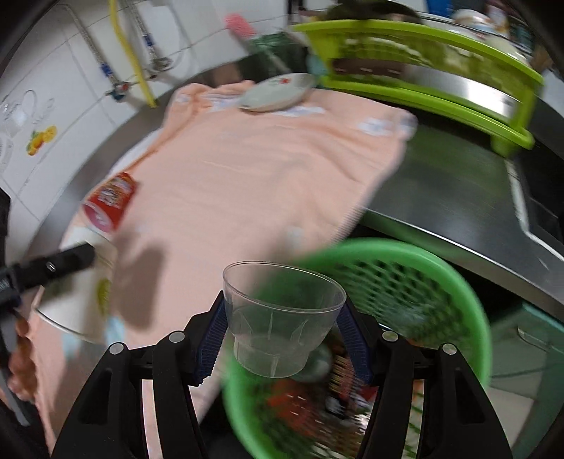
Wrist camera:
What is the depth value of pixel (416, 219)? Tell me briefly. Somewhere near 19.4 cm.
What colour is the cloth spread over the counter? The cloth is a light peachy pink.
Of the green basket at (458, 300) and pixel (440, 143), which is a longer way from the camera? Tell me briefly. That would be pixel (440, 143).
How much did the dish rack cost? Can't tell from the photo
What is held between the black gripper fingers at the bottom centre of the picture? A clear plastic cup
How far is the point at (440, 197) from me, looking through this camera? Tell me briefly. That's 19.8 cm.
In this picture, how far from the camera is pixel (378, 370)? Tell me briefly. About 6.2 cm from the camera.
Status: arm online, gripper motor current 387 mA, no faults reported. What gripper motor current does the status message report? 387 mA
